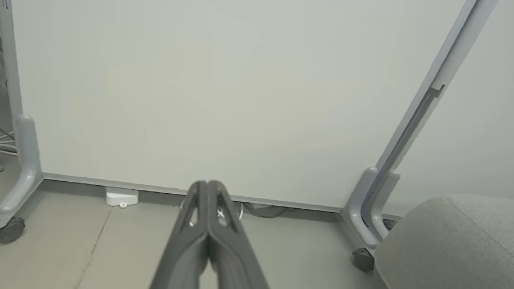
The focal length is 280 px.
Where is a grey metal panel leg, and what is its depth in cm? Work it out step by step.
Location: (30, 176)
Endpoints: (10, 219), (34, 128)
Size in pixels = √((34 − 10)² + (219 − 128)²) = 94 px
True size ≈ 23.1 cm
Depth = focal length × true size / size in pixels = 280 × 23.1 / 94 = 68.8 cm
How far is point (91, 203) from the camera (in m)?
0.81
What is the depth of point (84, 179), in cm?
78.5
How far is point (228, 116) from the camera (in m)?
0.71
